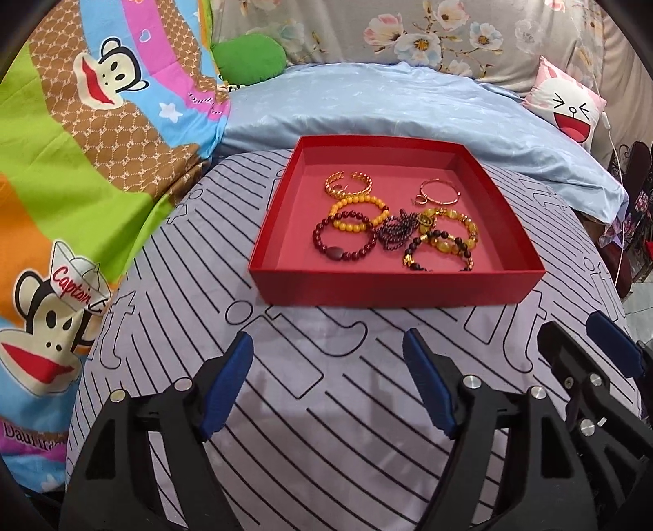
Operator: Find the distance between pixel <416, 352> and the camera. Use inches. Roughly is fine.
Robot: Its depth is about 4 in.
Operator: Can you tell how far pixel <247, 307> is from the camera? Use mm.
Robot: Close to 210 mm.
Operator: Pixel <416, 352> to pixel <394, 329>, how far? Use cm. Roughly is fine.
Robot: Best guess: 9 cm.
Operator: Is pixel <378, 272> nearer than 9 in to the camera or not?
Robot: Yes
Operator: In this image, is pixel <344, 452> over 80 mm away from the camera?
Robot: Yes
